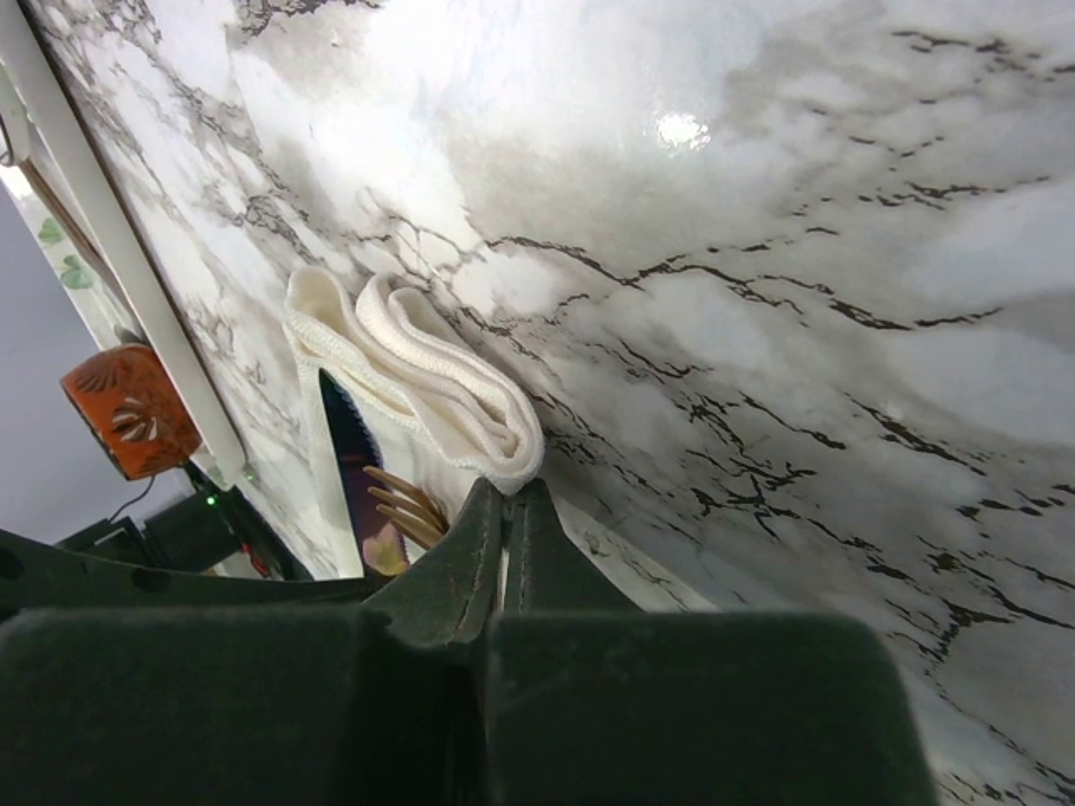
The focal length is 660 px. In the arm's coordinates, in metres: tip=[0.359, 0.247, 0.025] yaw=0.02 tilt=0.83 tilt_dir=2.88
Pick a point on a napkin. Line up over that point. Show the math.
Napkin: pixel (439, 360)
Spot straight below the gripper: (543, 474)
Gap right in the picture ≈ -0.023 m
Gap up in the picture ≈ 0.025 m
Picture right, in the arm's axes = (cos(yaw), sin(yaw)) = (cos(0.02), sin(0.02)) = (1.000, 0.020)
Picture up, in the arm's axes = (-sin(yaw), cos(yaw)) = (-0.020, 1.000)
Move = gap right × picture right + gap up × picture up = -0.023 × (1.000, 0.020) + 0.025 × (-0.020, 1.000) = (-0.024, 0.025) m
New position = tip + move = (0.359, 0.247) + (-0.024, 0.025) = (0.335, 0.272) m
Distance to move = √((-0.024)² + 0.025²) = 0.035 m
Lined up before moving (within 0.02 m)? 0.035 ≥ 0.02, so no
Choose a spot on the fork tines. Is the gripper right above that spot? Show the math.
Fork tines: pixel (405, 506)
Spot straight below the gripper: (543, 474)
Gap right in the picture ≈ -0.041 m
Gap up in the picture ≈ -0.030 m
Picture right, in the arm's axes = (cos(yaw), sin(yaw)) = (cos(0.02), sin(0.02)) = (1.000, 0.020)
Picture up, in the arm's axes = (-sin(yaw), cos(yaw)) = (-0.020, 1.000)
Move = gap right × picture right + gap up × picture up = -0.041 × (1.000, 0.020) + (-0.030) × (-0.020, 1.000) = (-0.040, -0.031) m
New position = tip + move = (0.359, 0.247) + (-0.040, -0.031) = (0.319, 0.216) m
Distance to move = √((-0.040)² + (-0.031)²) = 0.051 m
Lined up (within 0.02 m)? 0.051 ≥ 0.02, so no
